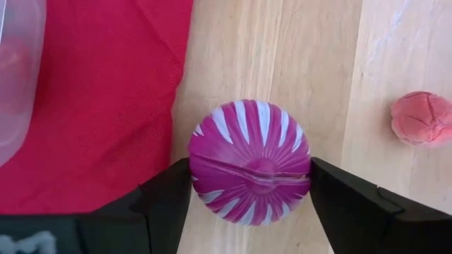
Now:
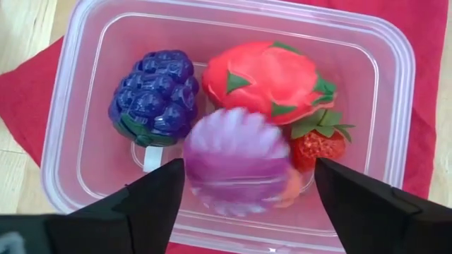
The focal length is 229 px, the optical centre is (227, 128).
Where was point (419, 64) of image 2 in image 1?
out of view
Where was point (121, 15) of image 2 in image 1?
out of view
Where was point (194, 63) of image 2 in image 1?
out of view
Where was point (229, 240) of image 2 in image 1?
out of view
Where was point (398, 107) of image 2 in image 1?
out of view
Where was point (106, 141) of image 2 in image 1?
out of view
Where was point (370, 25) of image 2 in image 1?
out of view
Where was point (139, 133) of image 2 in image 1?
out of view
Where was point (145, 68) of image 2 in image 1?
out of view
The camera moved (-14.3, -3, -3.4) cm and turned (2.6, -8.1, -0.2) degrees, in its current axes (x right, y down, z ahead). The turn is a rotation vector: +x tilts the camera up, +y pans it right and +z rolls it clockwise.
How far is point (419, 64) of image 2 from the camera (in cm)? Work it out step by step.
In image 1: out of view, so can't triangulate
Depth: about 15.5 cm
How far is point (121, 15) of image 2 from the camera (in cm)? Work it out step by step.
In image 1: out of view, so can't triangulate
Depth: about 12.4 cm
